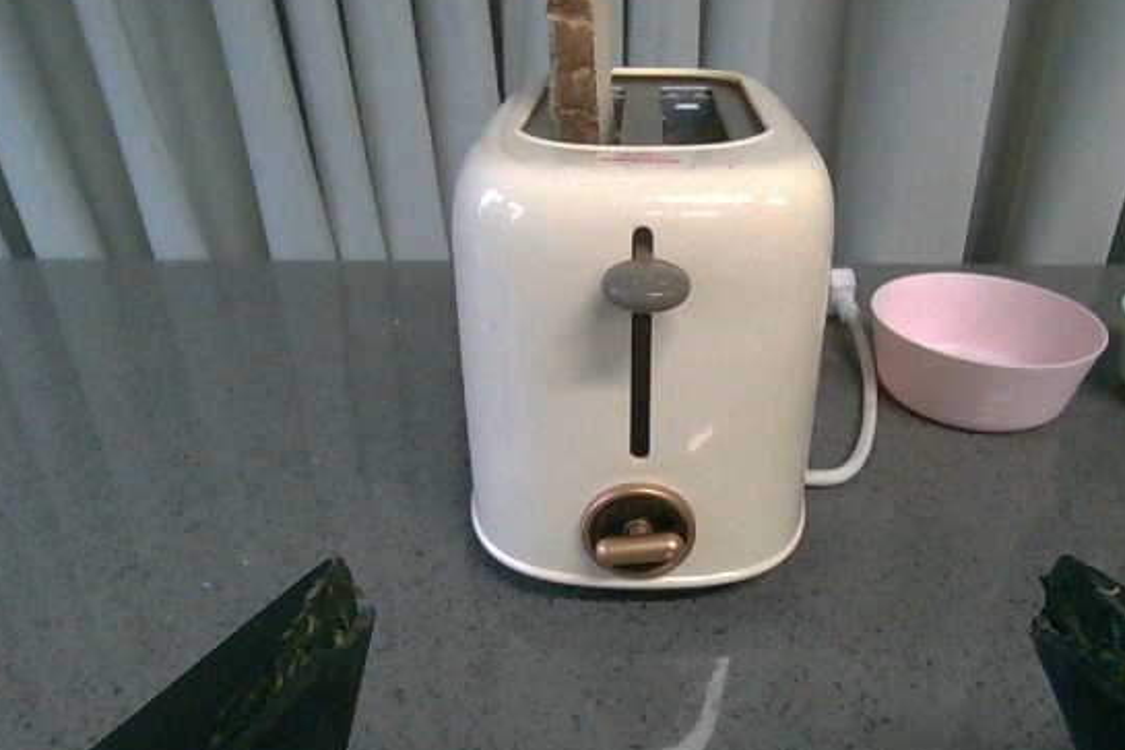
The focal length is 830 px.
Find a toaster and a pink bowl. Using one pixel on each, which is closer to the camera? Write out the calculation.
Toaster: at (643, 271), depth ~ 22.1 cm
Pink bowl: at (946, 358), depth ~ 39.5 cm
Comparison: 22.1 < 39.5
Closer: toaster
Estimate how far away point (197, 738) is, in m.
0.069
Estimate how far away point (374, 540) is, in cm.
34.2
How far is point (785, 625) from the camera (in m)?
0.301
